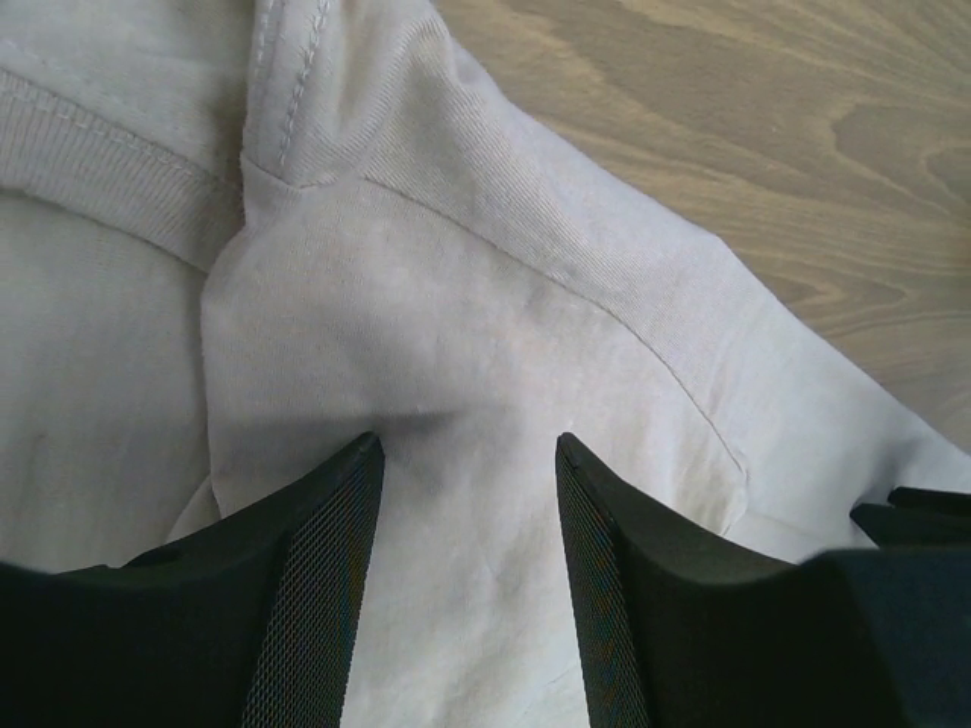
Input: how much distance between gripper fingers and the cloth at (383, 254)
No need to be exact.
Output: About 5 cm.
